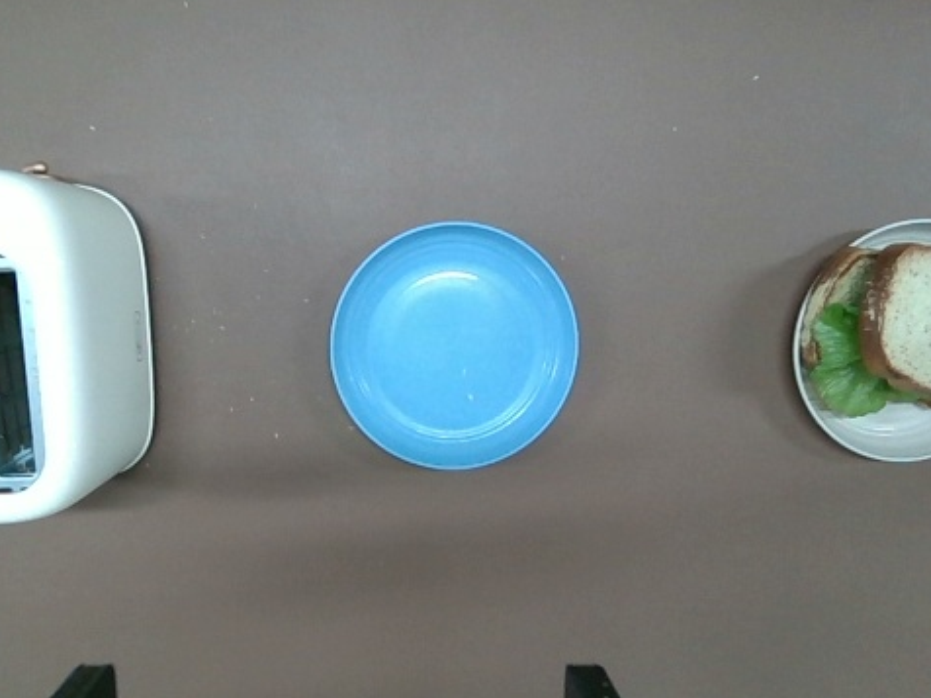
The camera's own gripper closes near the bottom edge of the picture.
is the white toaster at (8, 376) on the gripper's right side Nope
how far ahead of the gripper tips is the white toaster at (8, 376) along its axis 33.2 cm
